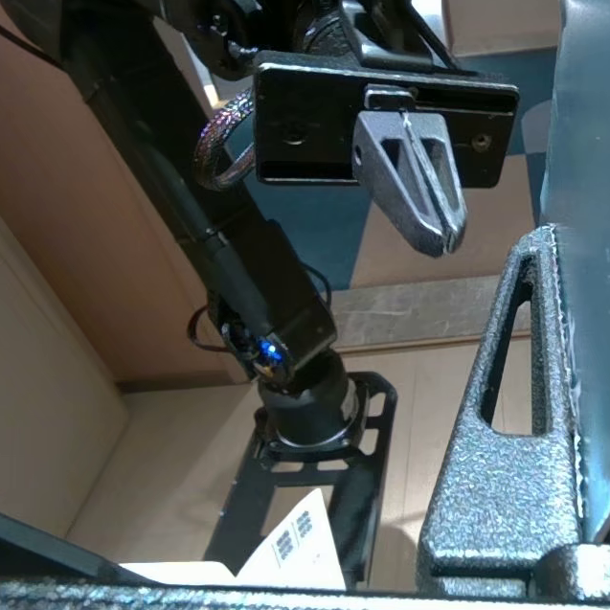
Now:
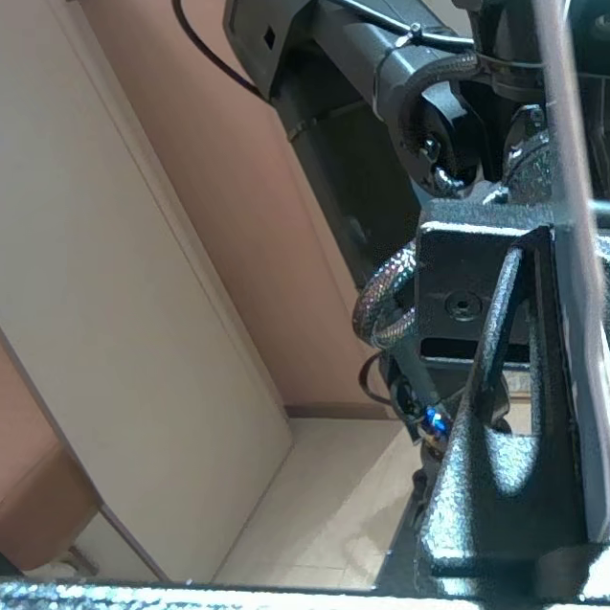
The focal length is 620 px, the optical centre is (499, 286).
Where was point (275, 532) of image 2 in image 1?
[117, 509]
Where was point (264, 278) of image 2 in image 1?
[81, 249]
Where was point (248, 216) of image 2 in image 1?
[56, 185]
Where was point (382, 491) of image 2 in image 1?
[227, 455]
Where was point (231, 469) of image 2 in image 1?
[60, 451]
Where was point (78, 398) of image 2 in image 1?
out of view
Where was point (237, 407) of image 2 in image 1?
[61, 387]
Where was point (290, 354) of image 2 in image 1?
[118, 328]
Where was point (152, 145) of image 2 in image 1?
out of view
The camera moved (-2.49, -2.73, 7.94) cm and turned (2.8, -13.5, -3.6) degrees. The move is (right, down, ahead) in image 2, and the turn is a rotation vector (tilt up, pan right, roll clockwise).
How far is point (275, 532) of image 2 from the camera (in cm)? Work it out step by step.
Match in image 1: (117, 509)
Lens distortion: small
Corrected for the turn = (117, 509) rotated by (-2.8, 13.5, 3.6) degrees = (279, 500)
Disparity in y = 500 - 532 = -32 px
Pixels from centre = 500 - 286 = 214 px
Depth = (focal length * move down - pixels from centre * move ahead) / disparity = (620 * (-2.73) - 214 * 7.94) / (-32) = (-1692.6 - 1699.16) / (-32) = -3391.76 / (-32) = 106.0 cm
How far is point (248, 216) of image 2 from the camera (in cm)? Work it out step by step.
Match in image 1: (56, 185)
Lens distortion: too large to triangulate
Estimated depth: about 98.0 cm
